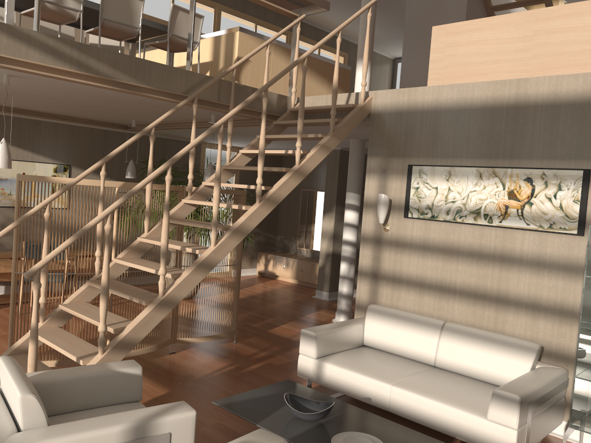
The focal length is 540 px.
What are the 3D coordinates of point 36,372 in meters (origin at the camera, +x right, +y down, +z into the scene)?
(-1.41, 0.83, 2.99)

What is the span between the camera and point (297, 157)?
182 inches

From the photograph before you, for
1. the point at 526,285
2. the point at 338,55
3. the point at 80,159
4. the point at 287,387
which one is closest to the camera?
the point at 287,387

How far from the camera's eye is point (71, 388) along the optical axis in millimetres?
2970

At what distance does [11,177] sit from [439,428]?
247 inches

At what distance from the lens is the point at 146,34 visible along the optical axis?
6454 mm

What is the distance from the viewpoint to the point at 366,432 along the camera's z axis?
3.18m

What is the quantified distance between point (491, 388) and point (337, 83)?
2.83 meters

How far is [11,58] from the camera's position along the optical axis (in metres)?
3.92

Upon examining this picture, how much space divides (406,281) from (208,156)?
5.48m

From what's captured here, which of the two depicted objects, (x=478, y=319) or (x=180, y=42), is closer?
(x=478, y=319)

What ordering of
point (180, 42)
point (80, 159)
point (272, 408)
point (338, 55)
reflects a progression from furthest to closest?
point (80, 159), point (180, 42), point (338, 55), point (272, 408)

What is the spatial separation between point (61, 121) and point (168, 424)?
618 centimetres

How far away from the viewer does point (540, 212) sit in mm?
4152

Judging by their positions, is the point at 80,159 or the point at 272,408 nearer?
the point at 272,408

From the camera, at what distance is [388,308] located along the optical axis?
15.2 ft

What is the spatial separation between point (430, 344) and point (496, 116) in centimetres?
192

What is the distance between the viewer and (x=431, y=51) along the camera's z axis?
5.05 meters

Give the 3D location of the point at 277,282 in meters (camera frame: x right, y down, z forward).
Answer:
(-0.33, 1.10, 9.90)

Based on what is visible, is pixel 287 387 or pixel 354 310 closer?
pixel 287 387

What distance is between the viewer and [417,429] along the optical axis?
13.1ft

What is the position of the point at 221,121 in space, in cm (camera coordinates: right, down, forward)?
(-55, -74, 399)

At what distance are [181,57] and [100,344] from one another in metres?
5.02
